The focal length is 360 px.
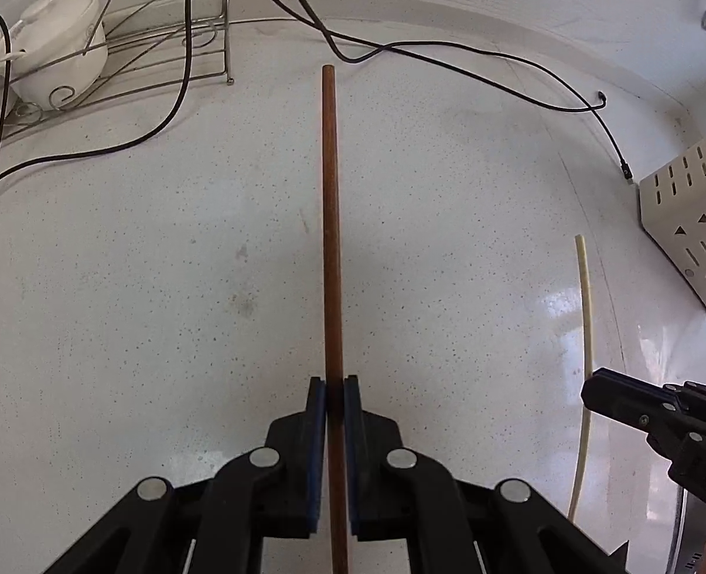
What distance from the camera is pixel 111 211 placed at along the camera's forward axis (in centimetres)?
19.7

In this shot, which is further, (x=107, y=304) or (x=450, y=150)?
(x=450, y=150)

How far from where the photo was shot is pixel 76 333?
0.566 ft

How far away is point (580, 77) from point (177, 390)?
576 mm

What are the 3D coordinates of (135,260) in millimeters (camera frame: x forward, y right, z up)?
(193, -133, 18)

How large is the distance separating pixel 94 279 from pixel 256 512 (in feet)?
0.64

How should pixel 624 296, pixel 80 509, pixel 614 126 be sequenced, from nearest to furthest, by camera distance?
pixel 80 509 < pixel 624 296 < pixel 614 126

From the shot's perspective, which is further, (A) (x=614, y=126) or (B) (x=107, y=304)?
(A) (x=614, y=126)

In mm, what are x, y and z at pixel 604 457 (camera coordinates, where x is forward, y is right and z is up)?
(222, 213, -138)

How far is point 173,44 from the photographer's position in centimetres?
24.3

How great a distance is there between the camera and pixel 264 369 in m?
0.19

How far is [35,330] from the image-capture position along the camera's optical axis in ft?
0.54

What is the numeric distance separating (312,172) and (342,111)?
0.210ft

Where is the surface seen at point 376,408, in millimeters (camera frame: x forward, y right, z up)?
(200, 14, -70)

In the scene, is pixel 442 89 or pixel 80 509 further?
pixel 442 89

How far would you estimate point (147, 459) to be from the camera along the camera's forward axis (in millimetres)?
164

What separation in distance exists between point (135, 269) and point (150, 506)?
17.3 cm

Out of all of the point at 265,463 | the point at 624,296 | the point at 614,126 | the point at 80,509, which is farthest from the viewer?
the point at 614,126

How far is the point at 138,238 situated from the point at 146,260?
0.054ft

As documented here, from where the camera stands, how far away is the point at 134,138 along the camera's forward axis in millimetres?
214

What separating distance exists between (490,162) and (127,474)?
1.117 ft

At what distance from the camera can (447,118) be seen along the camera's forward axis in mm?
273

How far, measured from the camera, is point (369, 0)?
0.27 m
